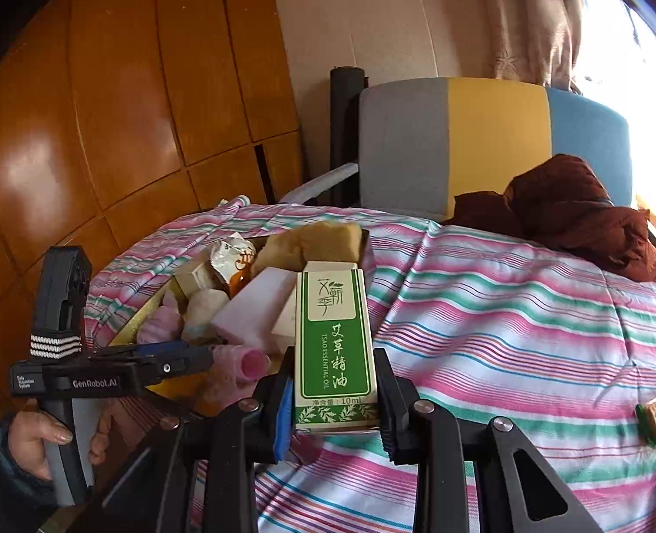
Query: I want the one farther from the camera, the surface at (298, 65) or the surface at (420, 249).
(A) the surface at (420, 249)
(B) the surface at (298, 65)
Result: B
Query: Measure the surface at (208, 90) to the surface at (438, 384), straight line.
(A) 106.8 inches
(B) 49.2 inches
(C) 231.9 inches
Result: B
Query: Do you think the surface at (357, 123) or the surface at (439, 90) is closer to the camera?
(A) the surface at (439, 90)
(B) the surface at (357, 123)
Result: A
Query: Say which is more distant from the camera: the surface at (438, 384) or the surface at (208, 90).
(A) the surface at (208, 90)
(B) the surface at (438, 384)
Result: A
